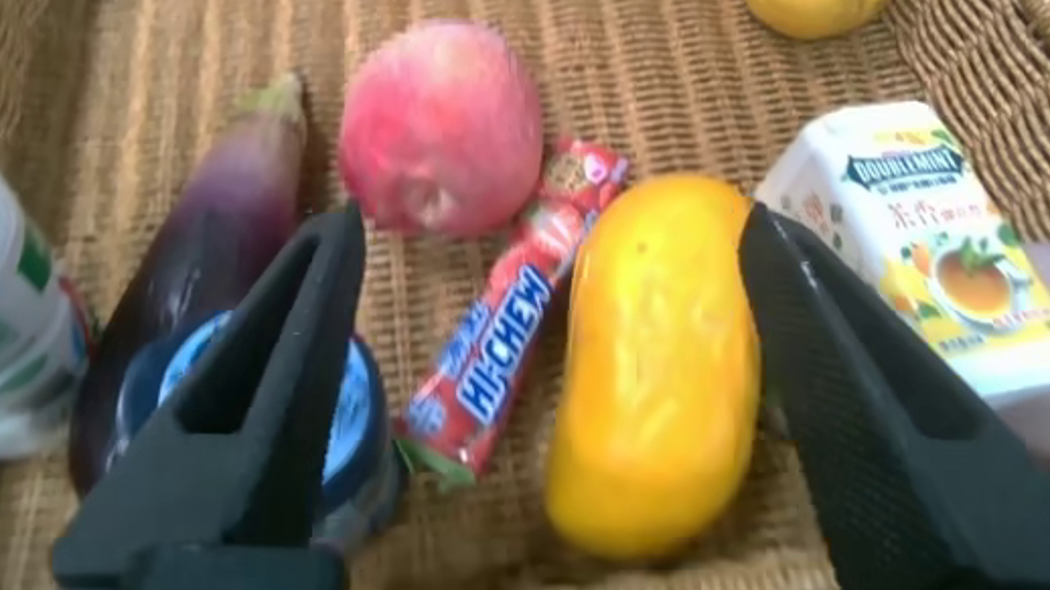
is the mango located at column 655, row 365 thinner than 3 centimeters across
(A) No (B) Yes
A
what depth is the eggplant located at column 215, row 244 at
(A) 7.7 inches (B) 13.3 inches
A
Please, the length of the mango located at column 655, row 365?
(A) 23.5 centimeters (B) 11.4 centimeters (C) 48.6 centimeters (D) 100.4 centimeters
B
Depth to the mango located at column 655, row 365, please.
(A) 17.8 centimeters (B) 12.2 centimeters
A
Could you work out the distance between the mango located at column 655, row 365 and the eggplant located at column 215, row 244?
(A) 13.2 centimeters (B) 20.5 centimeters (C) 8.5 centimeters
A
